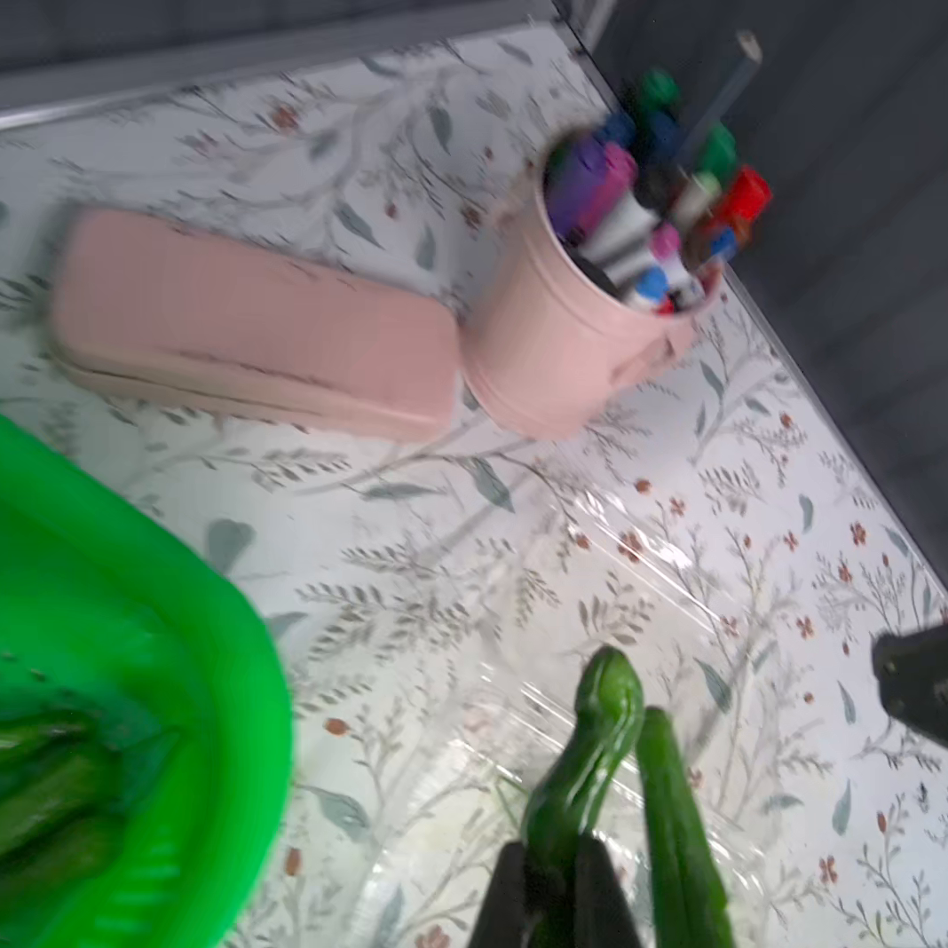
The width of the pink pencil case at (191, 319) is 7 cm.
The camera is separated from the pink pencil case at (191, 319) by 25 cm.
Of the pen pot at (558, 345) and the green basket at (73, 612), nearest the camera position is the green basket.
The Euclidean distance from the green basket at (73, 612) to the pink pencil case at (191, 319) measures 12 cm.
